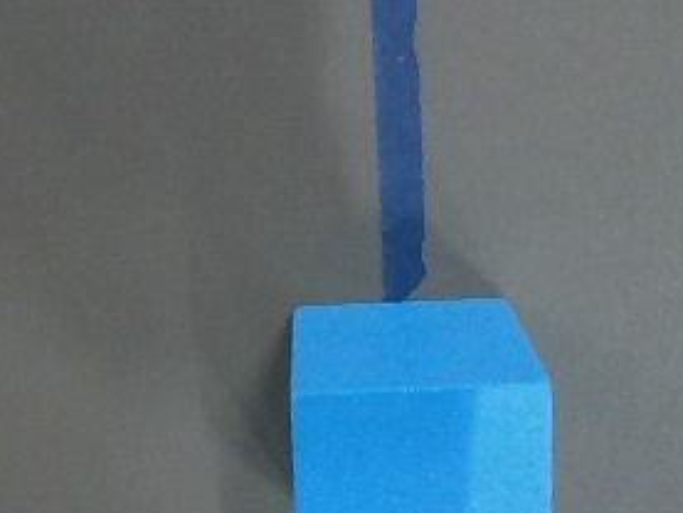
nearer of the spot at pixel column 486, row 164 and the spot at pixel column 336, row 474 - The spot at pixel column 336, row 474
the spot at pixel column 183, row 201 depth - 10 in
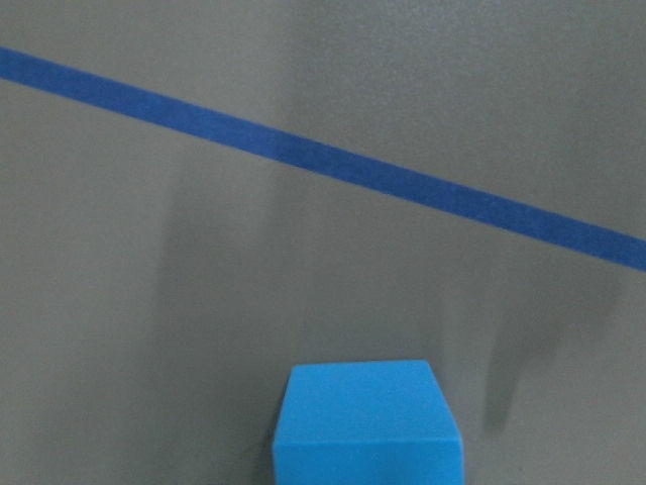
the spot at pixel column 79, row 26 depth - 6 in
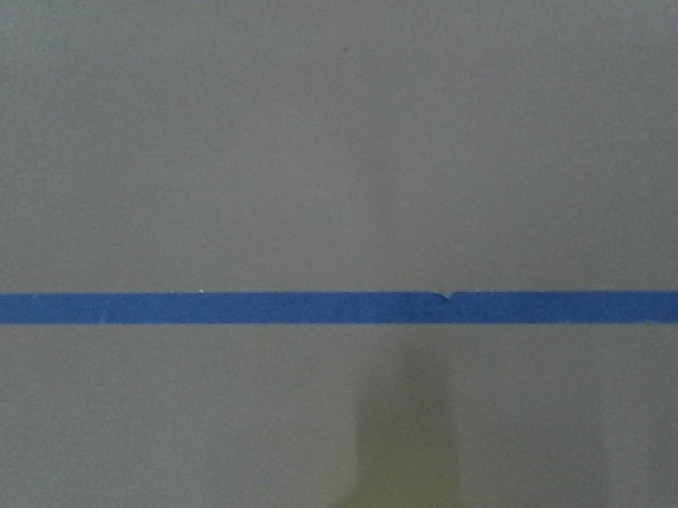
the spot at pixel column 17, row 171 depth - 8 in
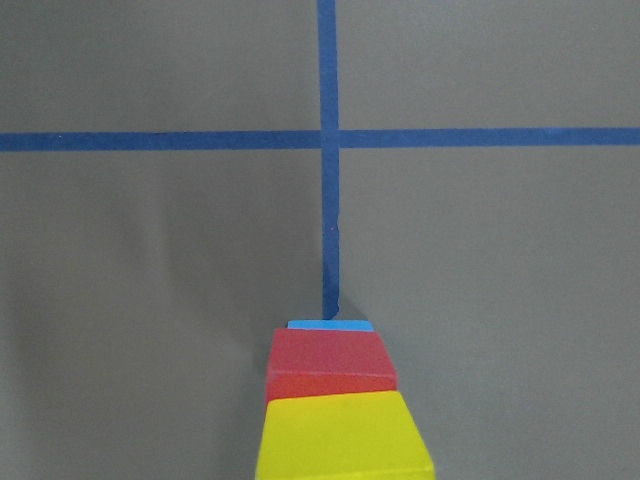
the spot at pixel column 616, row 438 depth - 12 in
